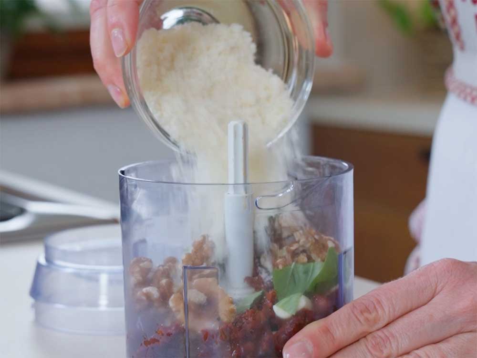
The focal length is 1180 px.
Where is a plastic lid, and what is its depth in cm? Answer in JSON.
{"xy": [81, 281], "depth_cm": 67.5}
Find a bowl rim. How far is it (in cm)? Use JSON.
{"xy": [322, 159], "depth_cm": 59.4}
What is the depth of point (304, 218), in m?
0.547
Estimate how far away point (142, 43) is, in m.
0.607
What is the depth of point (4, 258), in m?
0.803
